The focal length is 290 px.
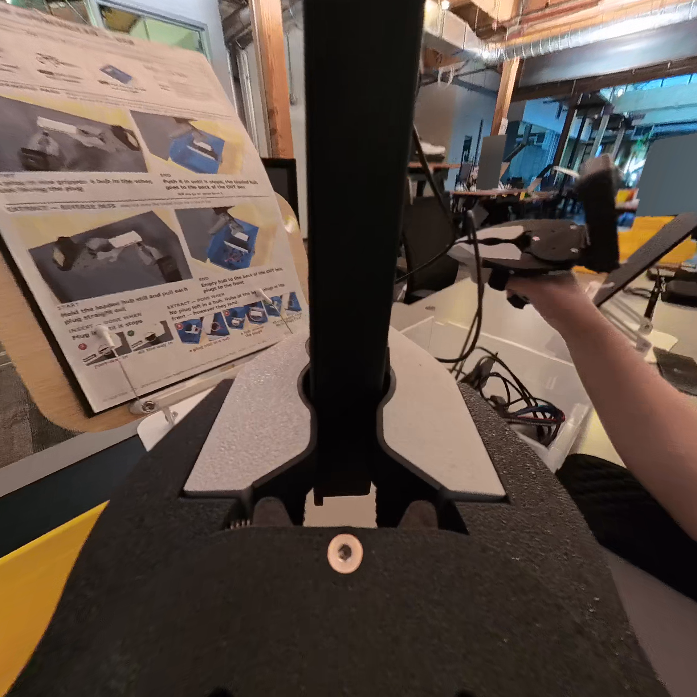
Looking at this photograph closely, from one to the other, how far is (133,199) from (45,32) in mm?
198

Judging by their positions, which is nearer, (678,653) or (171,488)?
(171,488)

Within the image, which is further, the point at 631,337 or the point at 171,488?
the point at 631,337

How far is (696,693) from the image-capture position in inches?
9.09

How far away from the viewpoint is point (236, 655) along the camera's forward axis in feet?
0.128

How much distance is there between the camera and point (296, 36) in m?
4.141

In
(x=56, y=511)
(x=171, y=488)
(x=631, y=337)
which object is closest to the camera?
(x=171, y=488)

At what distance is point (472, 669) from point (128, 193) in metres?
0.426

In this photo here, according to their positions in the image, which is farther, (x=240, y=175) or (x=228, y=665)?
(x=240, y=175)

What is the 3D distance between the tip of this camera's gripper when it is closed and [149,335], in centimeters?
28.5

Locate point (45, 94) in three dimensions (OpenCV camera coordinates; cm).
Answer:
(-29.9, -25.1, 28.9)

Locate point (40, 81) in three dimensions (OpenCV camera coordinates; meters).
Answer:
(-0.305, -0.265, 0.290)

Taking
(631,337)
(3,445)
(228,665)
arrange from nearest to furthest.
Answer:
(228,665) → (631,337) → (3,445)

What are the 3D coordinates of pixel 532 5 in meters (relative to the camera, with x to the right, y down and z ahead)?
(2.738, -5.105, 4.354)

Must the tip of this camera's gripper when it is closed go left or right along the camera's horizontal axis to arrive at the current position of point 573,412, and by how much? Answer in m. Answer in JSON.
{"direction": "right", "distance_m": 0.338}

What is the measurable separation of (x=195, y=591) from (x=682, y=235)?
796 millimetres

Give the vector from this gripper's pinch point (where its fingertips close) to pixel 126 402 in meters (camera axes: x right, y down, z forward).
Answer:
(-0.234, 0.065, 0.167)

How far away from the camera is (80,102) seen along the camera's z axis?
0.999ft

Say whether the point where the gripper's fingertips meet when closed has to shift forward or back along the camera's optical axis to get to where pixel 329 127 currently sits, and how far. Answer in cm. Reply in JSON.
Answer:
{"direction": "back", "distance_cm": 9.0}

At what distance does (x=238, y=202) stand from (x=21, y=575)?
1.372 feet

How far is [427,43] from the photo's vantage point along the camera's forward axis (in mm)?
4024

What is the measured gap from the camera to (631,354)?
12.79 inches

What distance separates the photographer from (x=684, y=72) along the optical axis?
13.759ft

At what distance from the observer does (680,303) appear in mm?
1008

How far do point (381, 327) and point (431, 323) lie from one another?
55.4 cm

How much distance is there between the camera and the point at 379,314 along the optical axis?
7.3 centimetres

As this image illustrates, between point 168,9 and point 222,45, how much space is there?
511mm
